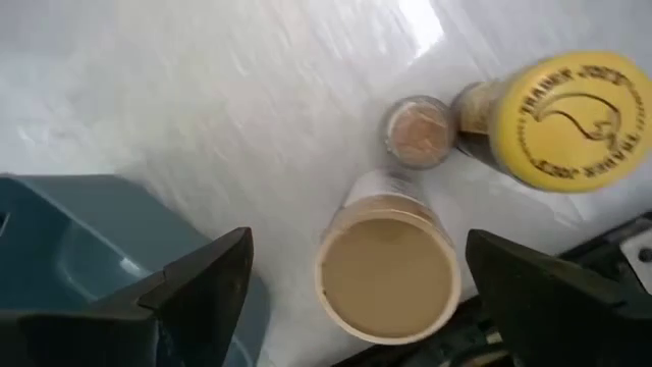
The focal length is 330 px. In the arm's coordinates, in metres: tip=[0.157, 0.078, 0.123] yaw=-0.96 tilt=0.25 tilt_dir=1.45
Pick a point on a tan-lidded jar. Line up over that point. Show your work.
Tan-lidded jar: pixel (387, 273)
Going straight down, the gripper lands at: (368, 218)
Error right in the image ≈ 0.008 m
Error up in the image ≈ -0.024 m
Image right, in the arm's axes = (cos(yaw), sin(yaw)) = (cos(-0.96), sin(-0.96)) = (0.574, -0.819)
Image up, in the arm's axes = (-sin(yaw), cos(yaw)) = (0.819, 0.574)
Move = error right · image right + error up · image up = 0.008 · (0.574, -0.819) + (-0.024) · (0.819, 0.574) = (-0.015, -0.020) m
Target = tip + move = (0.157, 0.078) + (-0.015, -0.020) = (0.142, 0.058) m
Distance to move = √((-0.015)² + (-0.020)²) = 0.025 m
Lined up already (within 0.02 m)? 0.025 ≥ 0.02, so no
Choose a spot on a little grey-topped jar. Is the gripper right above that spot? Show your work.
Little grey-topped jar: pixel (418, 133)
Going straight down, the gripper lands at: (368, 218)
Error right in the image ≈ 0.021 m
Error up in the image ≈ 0.033 m
Image right, in the arm's axes = (cos(yaw), sin(yaw)) = (cos(-0.96), sin(-0.96)) = (0.574, -0.819)
Image up, in the arm's axes = (-sin(yaw), cos(yaw)) = (0.819, 0.574)
Move = error right · image right + error up · image up = 0.021 · (0.574, -0.819) + 0.033 · (0.819, 0.574) = (0.039, 0.002) m
Target = tip + move = (0.157, 0.078) + (0.039, 0.002) = (0.196, 0.080) m
Distance to move = √(0.039² + 0.002²) = 0.039 m
Lined up (within 0.02 m)? 0.039 ≥ 0.02, so no
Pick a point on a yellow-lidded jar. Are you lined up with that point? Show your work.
Yellow-lidded jar: pixel (565, 116)
Going straight down, the gripper lands at: (368, 218)
Error right in the image ≈ 0.066 m
Error up in the image ≈ 0.042 m
Image right, in the arm's axes = (cos(yaw), sin(yaw)) = (cos(-0.96), sin(-0.96)) = (0.574, -0.819)
Image up, in the arm's axes = (-sin(yaw), cos(yaw)) = (0.819, 0.574)
Move = error right · image right + error up · image up = 0.066 · (0.574, -0.819) + 0.042 · (0.819, 0.574) = (0.072, -0.030) m
Target = tip + move = (0.157, 0.078) + (0.072, -0.030) = (0.229, 0.048) m
Distance to move = √(0.072² + (-0.030)²) = 0.078 m
Lined up (within 0.02 m)? 0.078 ≥ 0.02, so no
